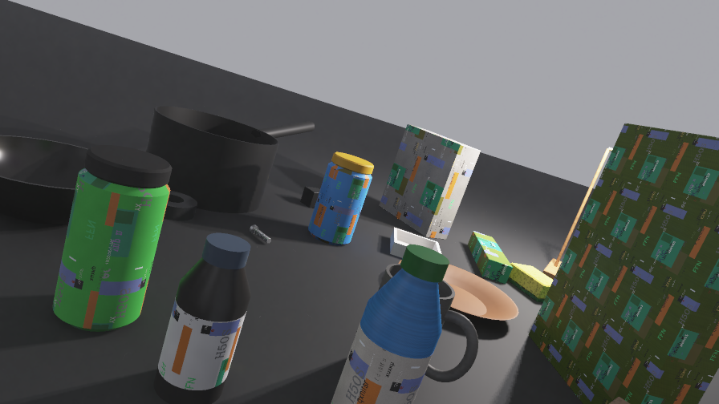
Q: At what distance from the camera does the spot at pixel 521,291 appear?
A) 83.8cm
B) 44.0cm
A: A) 83.8cm
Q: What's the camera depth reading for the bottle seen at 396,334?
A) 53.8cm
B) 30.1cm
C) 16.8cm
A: B) 30.1cm
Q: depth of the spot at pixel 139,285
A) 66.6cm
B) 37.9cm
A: B) 37.9cm
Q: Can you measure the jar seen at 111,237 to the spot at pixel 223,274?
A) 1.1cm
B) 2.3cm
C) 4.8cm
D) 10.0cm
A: D) 10.0cm
